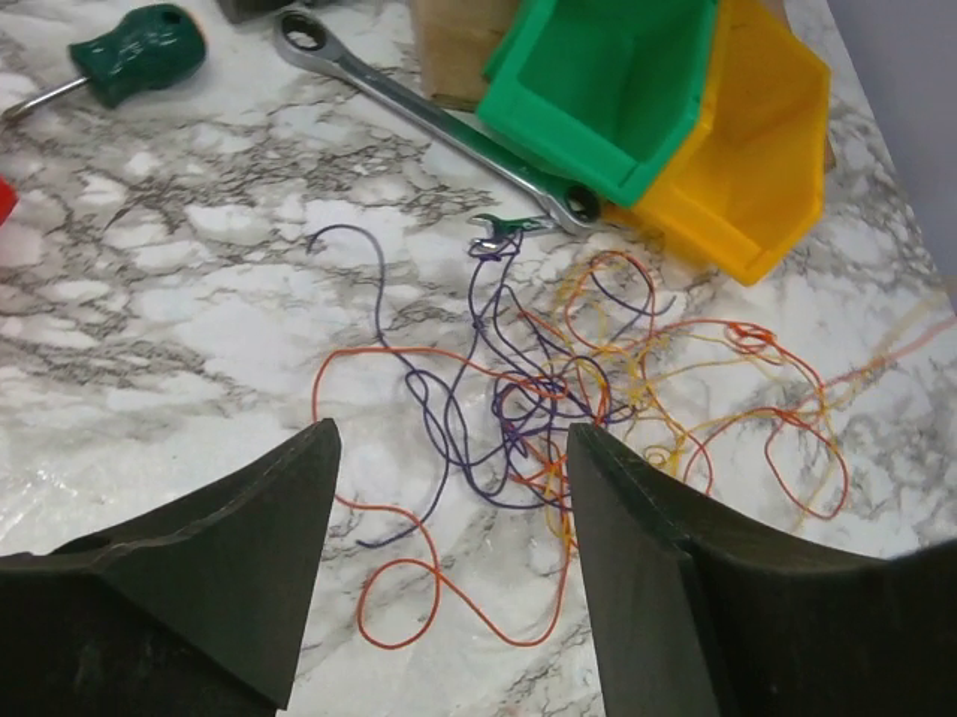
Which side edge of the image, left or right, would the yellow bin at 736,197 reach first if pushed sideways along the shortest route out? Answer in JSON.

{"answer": "right"}

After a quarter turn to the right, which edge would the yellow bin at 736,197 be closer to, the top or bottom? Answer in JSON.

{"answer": "bottom"}

